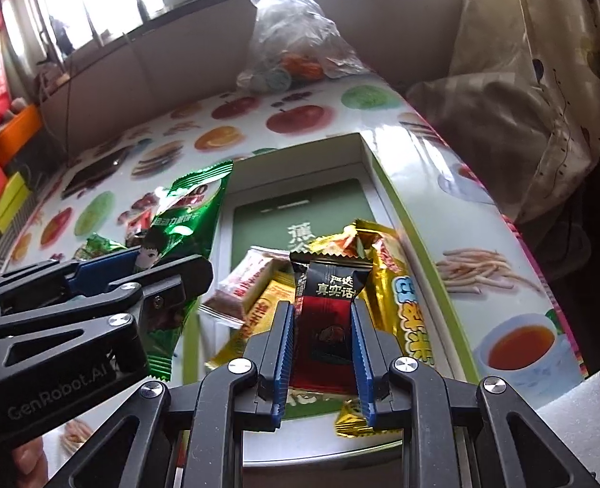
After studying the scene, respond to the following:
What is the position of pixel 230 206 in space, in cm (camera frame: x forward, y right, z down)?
(27.9, -6.8, -3.6)

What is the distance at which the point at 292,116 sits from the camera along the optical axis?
0.39 m

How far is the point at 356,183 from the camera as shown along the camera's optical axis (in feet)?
0.85

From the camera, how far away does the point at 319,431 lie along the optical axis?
14.0 cm

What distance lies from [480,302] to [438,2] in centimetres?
65.9

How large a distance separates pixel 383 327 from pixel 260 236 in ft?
0.43

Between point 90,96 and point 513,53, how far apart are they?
38.17 inches

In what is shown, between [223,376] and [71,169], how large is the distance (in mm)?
727

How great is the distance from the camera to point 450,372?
0.14 meters

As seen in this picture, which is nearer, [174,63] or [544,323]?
[544,323]

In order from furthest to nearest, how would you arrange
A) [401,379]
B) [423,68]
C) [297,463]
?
1. [423,68]
2. [297,463]
3. [401,379]

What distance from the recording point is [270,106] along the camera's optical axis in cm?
43.5

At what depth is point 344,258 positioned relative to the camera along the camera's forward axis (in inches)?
5.30

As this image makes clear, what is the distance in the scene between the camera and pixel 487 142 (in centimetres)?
44.7

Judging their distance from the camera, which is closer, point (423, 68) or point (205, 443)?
point (205, 443)

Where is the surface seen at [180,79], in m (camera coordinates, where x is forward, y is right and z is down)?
(0.543, -0.272, -0.361)

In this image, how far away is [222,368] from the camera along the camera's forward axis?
80 mm
